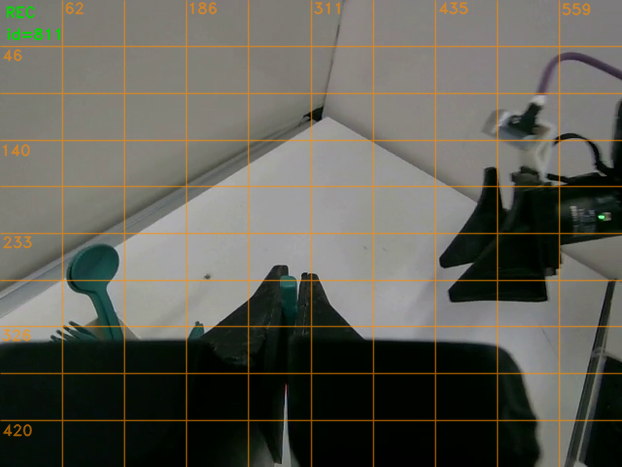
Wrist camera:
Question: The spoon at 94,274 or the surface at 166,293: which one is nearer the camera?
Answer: The spoon at 94,274.

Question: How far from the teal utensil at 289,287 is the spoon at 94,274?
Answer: Approximately 27.3cm.

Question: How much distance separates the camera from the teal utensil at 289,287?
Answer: Approximately 12.7cm.

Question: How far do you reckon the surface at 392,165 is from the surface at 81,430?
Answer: Approximately 87.1cm.

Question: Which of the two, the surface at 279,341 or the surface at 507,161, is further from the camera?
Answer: The surface at 507,161.

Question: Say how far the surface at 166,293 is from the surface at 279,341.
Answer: Approximately 51.8cm.

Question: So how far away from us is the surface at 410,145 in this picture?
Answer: Approximately 86.3cm.

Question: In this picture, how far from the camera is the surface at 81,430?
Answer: Approximately 2.9cm.

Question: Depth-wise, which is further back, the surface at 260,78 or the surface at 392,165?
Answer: The surface at 392,165.

